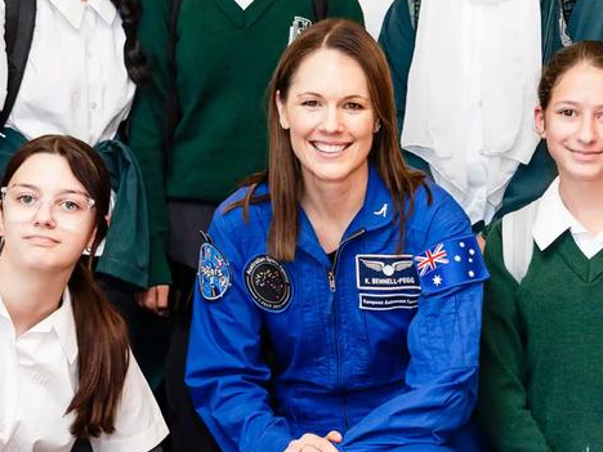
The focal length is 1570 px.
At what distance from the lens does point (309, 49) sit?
298cm

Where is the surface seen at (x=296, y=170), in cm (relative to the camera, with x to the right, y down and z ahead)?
(-1, -11, 301)

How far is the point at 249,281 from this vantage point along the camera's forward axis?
2.99 metres

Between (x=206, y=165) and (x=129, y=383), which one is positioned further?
(x=206, y=165)

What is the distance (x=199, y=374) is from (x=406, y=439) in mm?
437

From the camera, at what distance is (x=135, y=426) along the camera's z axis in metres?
2.90

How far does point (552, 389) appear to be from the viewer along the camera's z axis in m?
2.97

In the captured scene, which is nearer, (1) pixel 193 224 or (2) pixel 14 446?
(2) pixel 14 446

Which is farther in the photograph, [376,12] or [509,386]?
[376,12]

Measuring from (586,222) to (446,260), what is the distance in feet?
0.99

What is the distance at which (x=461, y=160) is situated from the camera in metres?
3.45

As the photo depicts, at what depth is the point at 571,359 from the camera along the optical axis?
2.96 m

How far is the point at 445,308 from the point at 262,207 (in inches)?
16.0

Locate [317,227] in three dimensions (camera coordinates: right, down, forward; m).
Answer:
(0.03, 0.00, 3.00)

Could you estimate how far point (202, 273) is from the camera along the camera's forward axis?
3047 millimetres

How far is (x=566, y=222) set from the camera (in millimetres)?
3004

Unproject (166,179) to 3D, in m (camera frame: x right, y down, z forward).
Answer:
(-0.30, -0.10, 3.53)

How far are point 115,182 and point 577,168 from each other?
1034mm

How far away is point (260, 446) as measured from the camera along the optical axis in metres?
2.90

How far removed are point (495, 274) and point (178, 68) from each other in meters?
0.92

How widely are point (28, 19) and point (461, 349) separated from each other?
128 centimetres
